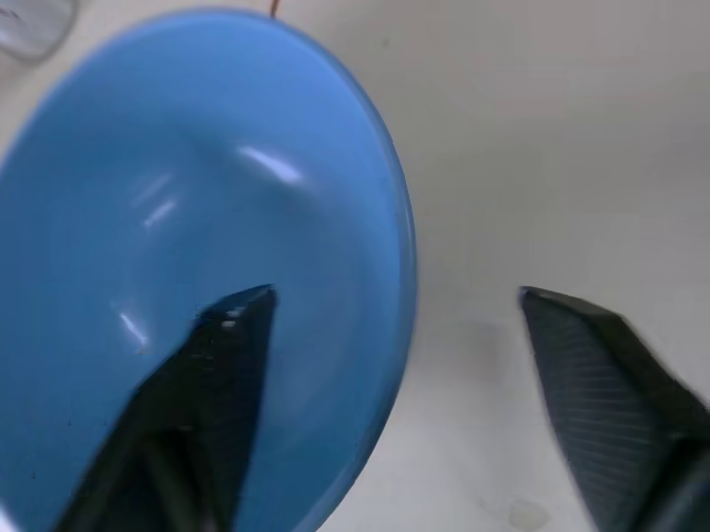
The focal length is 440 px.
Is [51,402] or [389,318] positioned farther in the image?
[51,402]

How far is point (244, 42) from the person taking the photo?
0.325 ft

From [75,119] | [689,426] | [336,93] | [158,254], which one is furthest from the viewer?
[158,254]

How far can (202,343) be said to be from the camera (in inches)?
2.76

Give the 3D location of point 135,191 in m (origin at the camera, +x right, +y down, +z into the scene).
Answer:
(-0.072, -0.025, 0.145)

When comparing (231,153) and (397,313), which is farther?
(231,153)

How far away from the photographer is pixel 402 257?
0.07 meters

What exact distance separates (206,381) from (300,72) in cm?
6.8

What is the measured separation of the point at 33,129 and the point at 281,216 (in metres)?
0.07

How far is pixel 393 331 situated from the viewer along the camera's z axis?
0.256 ft

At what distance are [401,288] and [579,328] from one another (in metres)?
0.03

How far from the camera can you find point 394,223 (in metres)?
0.08

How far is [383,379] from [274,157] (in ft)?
0.27

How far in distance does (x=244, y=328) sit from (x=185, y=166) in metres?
0.09

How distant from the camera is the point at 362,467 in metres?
0.07

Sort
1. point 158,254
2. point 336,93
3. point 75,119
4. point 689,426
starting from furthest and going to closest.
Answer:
point 158,254, point 75,119, point 336,93, point 689,426

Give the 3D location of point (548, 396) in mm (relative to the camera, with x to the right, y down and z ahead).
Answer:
(39, 26, 88)

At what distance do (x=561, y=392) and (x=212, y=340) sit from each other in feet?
0.21

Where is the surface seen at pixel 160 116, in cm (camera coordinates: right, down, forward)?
(-5.7, -4.4, 12.8)

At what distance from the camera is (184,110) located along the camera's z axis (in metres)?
0.13

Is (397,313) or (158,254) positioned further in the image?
(158,254)

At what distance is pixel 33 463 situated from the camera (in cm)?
11.7

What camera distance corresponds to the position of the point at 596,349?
0.232 feet
